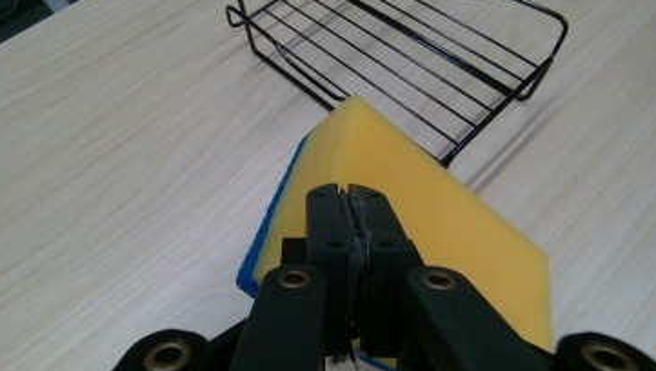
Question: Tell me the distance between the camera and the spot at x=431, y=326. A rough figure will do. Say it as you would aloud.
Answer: sixty-two millimetres

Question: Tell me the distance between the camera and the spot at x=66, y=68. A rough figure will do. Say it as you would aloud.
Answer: three hundred forty-seven millimetres

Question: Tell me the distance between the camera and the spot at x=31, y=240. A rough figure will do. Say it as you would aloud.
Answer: two hundred sixty-four millimetres

